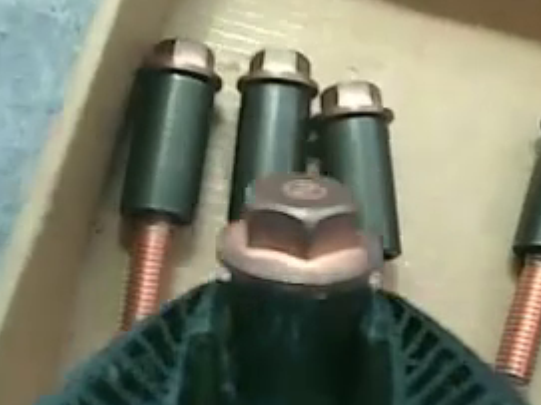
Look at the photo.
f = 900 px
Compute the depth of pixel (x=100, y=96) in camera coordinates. Roughly 7.5in.
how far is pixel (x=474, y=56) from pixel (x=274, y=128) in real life roughly 2.6in
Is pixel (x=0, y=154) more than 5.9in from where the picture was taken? yes
